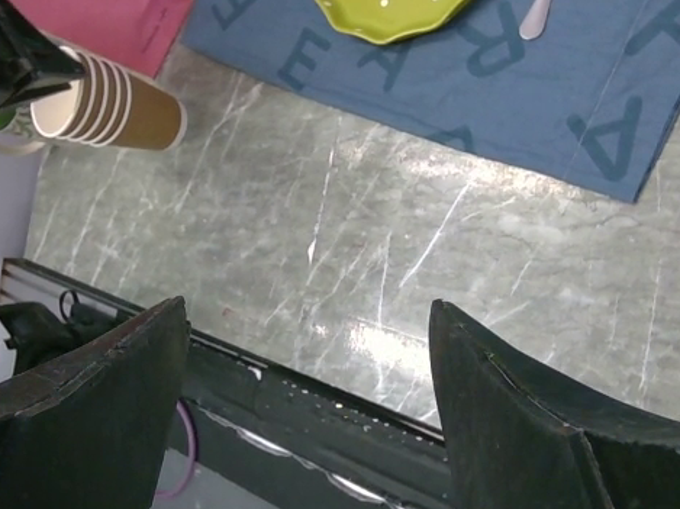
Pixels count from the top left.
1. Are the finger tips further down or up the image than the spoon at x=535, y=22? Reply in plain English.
In the image, the finger tips appear further down.
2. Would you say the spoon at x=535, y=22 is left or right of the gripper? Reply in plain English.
Relative to my fingers, the spoon at x=535, y=22 is on my right.
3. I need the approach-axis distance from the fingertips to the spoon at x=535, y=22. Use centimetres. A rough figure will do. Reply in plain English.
Depth-wise, along the approach, the spoon at x=535, y=22 lies in front of the fingers by 33 centimetres.
